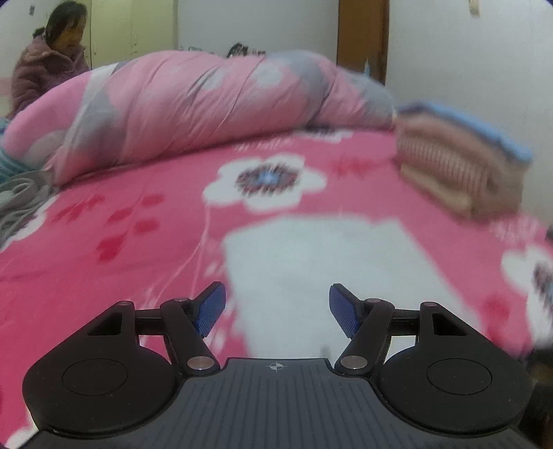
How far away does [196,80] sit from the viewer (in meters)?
0.540

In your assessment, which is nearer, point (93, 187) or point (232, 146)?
point (93, 187)

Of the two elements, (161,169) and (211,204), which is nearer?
(211,204)

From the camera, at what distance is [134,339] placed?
6.7 centimetres

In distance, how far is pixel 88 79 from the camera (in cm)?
42.5

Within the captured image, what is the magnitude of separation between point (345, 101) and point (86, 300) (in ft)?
2.854

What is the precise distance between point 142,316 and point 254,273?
0.189 metres

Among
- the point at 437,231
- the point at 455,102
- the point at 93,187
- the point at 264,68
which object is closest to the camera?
the point at 437,231

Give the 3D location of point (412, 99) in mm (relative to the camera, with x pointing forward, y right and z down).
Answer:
(1443, 900, -891)

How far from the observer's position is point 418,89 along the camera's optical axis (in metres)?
1.364

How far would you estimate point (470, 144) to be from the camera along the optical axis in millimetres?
346

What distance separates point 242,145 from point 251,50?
178.4 centimetres

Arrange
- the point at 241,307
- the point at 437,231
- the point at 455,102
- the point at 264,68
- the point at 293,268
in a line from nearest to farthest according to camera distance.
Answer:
1. the point at 241,307
2. the point at 293,268
3. the point at 437,231
4. the point at 264,68
5. the point at 455,102

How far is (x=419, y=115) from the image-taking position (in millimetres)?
457

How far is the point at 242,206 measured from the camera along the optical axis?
1.404ft

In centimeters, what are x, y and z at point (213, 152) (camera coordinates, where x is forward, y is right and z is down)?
(61.4, -16.7, -19.4)

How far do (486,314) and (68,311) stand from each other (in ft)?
1.617

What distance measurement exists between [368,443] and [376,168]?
61.3 centimetres

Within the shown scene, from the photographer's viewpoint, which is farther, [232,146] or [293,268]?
[232,146]

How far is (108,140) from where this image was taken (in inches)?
18.84

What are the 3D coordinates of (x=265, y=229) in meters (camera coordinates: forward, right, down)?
(0.323, -0.018, -0.002)

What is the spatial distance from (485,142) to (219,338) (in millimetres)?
474

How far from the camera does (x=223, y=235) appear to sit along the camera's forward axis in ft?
1.174
